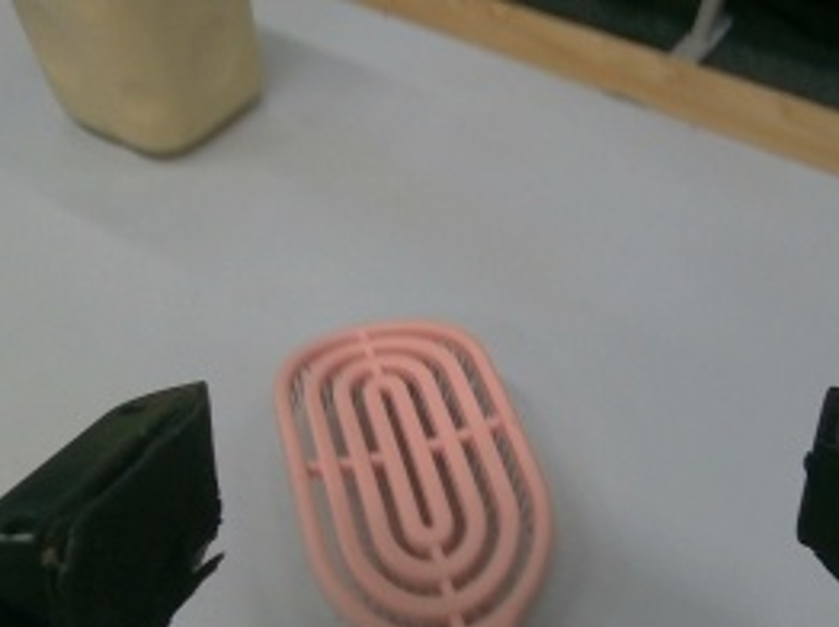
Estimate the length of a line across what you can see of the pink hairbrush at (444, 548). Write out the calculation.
Actual size ≈ 6.8 cm
Opposite edges: (318, 576), (553, 524)
Apparent size = sqrt((553 - 318)^2 + (576 - 524)^2) = 241 px
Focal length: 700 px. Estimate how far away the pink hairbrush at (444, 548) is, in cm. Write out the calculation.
Depth = focal length * actual size / apparent size = 700 * 6.8 / 241 = 19.8 cm
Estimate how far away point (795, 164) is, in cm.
36.0
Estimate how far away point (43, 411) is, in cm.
25.6
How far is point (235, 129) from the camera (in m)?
0.358
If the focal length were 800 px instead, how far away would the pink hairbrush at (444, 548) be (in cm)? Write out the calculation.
Depth = focal length * actual size / apparent size = 800 * 6.8 / 241 = 22.6 cm
